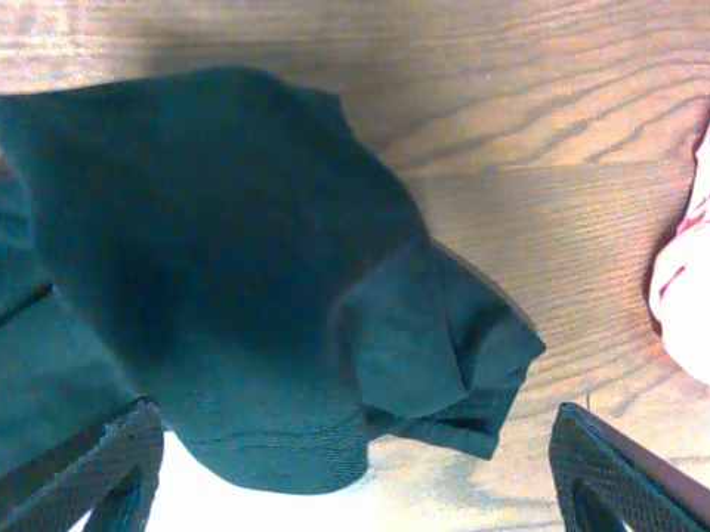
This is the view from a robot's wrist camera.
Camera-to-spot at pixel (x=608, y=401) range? Looks like 13.2 in.
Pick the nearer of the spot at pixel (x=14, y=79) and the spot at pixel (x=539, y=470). The spot at pixel (x=14, y=79).
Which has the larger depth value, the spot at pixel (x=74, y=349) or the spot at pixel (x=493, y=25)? The spot at pixel (x=493, y=25) is deeper.
